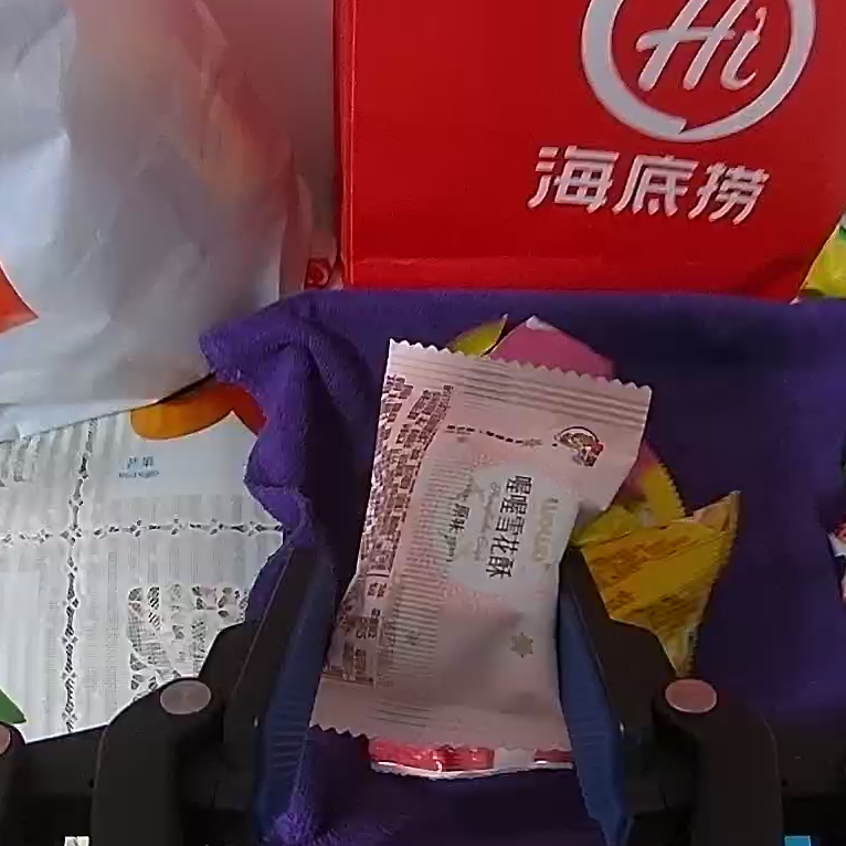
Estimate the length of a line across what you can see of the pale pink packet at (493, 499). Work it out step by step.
Real size ≈ 7.1 cm
Edge pixels: (442, 740), (522, 365)
Size in the image = √((522 − 442)² + (740 − 365)²) = 383 px
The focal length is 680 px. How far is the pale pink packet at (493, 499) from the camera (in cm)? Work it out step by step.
Depth = focal length × real size ÷ size in the image = 680 × 7.1 ÷ 383 = 12.6 cm
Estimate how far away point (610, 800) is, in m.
0.067
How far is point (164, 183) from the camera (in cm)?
18.6
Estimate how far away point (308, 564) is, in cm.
10.7
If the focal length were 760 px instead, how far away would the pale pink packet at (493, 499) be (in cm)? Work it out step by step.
Depth = focal length × real size ÷ size in the image = 760 × 7.1 ÷ 383 = 14.1 cm
